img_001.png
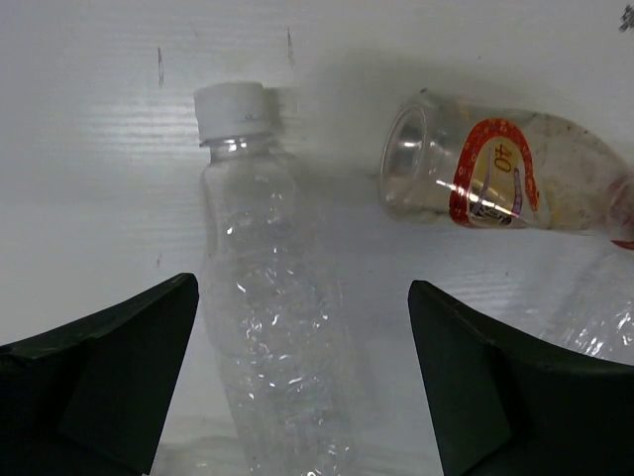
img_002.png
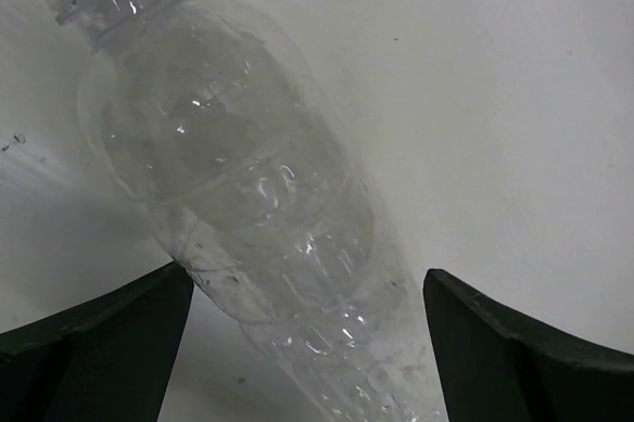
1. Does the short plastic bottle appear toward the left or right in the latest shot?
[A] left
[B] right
A
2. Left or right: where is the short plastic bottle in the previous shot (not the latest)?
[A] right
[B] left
A
